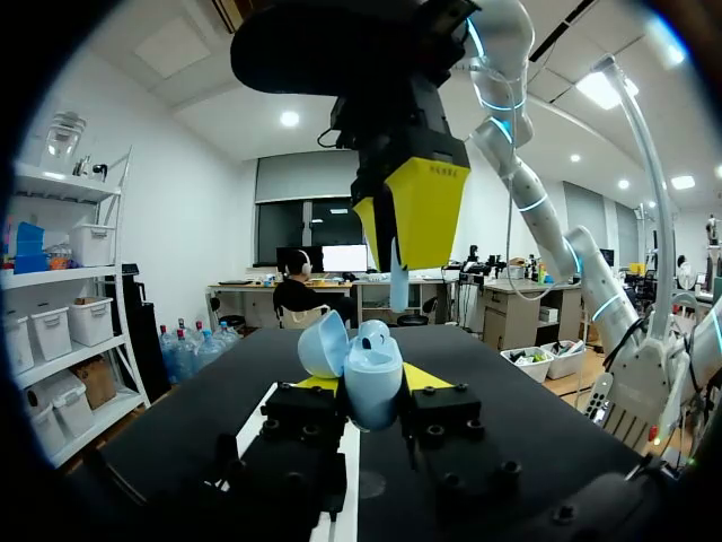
how far is the surface at (218, 227) from the surface at (240, 150) in real life
A) 1.87 metres B) 1.07 metres
B)
If you measured straight from the surface at (299, 312) to the surface at (343, 207) with a ruler, what would you get?
A) 1.90 metres B) 2.69 metres
A)
The surface at (339, 296) vs the surface at (343, 207): is the first one nearer the camera?
A) No B) Yes
B)
